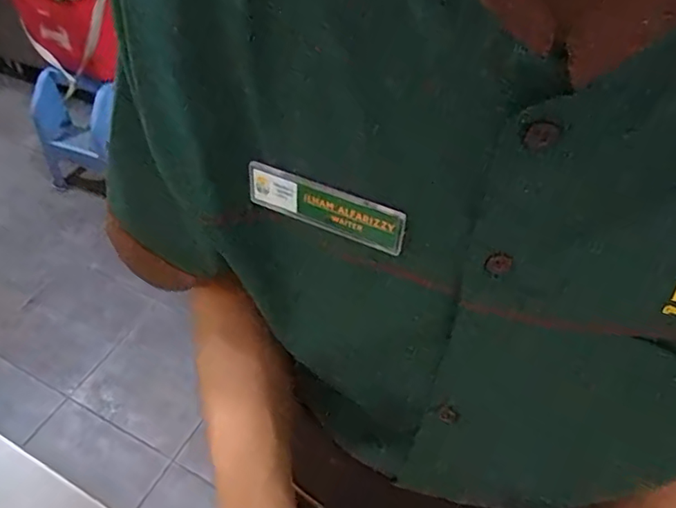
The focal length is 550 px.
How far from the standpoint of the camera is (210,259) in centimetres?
36.5

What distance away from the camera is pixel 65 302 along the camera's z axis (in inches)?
70.58

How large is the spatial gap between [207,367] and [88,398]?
135.9 centimetres

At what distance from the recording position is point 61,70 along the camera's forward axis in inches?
72.39

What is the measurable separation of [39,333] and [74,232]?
406mm

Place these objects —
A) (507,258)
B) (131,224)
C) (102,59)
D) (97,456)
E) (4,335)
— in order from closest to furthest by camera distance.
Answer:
(507,258), (131,224), (97,456), (4,335), (102,59)

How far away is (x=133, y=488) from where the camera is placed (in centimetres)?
138.1

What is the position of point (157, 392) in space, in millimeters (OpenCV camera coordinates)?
(-516, 394, 1557)

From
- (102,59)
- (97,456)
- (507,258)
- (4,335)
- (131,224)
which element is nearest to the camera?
(507,258)

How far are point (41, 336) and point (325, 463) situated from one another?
1573mm

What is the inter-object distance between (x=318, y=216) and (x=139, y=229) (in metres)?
0.159

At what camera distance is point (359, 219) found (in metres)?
0.262

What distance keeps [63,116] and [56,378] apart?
97.6 cm

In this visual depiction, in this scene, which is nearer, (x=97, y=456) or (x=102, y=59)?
(x=97, y=456)

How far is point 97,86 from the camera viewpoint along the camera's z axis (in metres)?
1.892

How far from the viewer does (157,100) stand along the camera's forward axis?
270 mm

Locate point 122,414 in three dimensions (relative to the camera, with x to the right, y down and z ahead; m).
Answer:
(-0.598, 0.446, 1.514)

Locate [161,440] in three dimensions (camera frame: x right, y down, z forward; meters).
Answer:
(-0.473, 0.499, 1.462)

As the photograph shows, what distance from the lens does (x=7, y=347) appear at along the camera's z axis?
1.642m

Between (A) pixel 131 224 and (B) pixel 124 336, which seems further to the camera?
(B) pixel 124 336

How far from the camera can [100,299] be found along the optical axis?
1.837 m

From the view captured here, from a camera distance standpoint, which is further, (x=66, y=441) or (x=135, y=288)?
(x=135, y=288)

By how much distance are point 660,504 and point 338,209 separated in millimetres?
248
